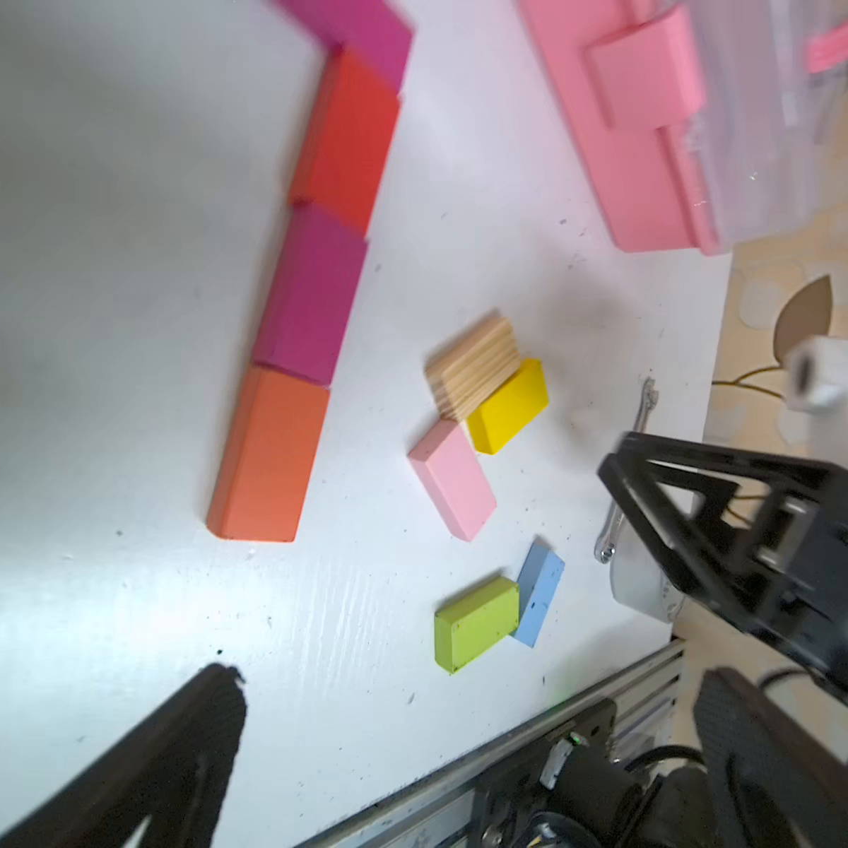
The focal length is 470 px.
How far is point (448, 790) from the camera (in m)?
0.292
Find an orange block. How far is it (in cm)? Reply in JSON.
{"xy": [279, 413], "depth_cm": 17.9}
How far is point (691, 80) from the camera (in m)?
0.245
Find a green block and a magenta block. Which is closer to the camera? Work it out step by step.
Green block: at (477, 620), depth ≈ 27.4 cm
Magenta block: at (302, 328), depth ≈ 18.1 cm
Compare the depths: 18.1 < 27.4
Closer: magenta block
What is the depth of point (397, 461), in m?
0.237
